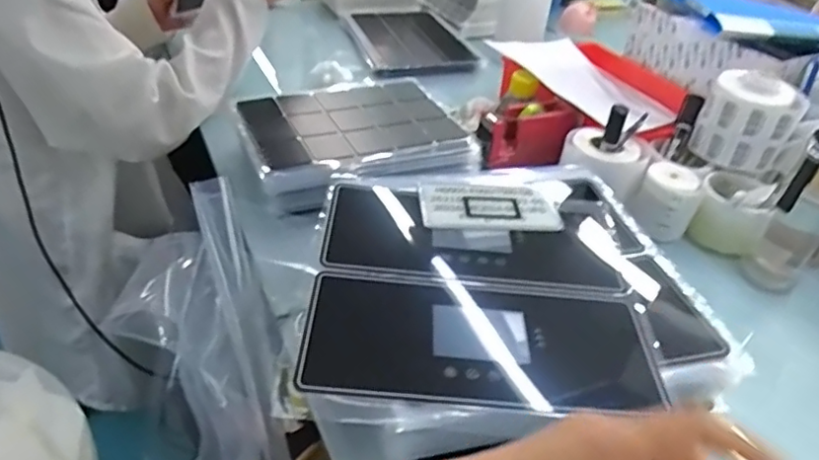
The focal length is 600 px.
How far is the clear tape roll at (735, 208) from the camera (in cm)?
73.9
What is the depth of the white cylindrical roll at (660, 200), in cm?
73.1
